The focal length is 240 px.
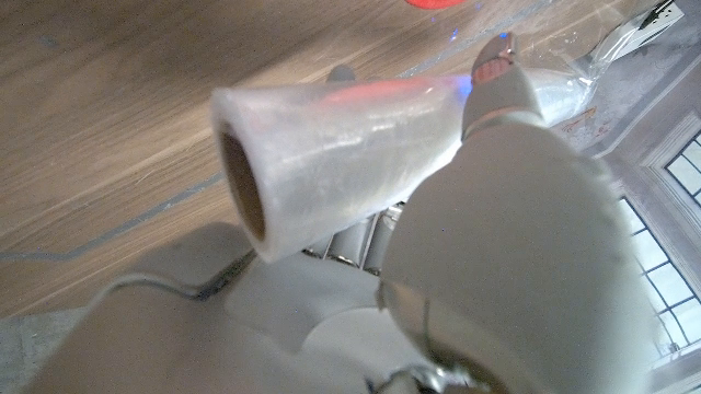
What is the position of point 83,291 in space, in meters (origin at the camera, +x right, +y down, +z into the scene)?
(-0.522, 0.153, 0.468)

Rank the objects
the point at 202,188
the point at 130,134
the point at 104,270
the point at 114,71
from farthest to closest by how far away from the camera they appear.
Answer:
1. the point at 104,270
2. the point at 202,188
3. the point at 130,134
4. the point at 114,71

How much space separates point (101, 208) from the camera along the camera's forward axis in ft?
0.977

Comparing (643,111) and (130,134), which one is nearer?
(130,134)

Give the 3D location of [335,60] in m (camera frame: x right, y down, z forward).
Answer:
(-0.021, -0.147, 0.267)

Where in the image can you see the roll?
(328, 153)

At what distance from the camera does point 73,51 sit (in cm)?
16.1

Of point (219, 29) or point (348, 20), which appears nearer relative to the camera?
point (219, 29)

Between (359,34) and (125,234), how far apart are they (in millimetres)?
427

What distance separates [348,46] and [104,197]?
32.3 cm

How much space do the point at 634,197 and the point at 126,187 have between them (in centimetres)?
89.0

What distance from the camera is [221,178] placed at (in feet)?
1.187

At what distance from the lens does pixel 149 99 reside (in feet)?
0.689

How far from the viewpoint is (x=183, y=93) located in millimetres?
220

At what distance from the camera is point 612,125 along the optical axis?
0.569 metres

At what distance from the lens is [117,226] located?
344 millimetres

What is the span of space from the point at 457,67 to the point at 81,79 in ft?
1.436

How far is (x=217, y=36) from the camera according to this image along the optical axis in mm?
193
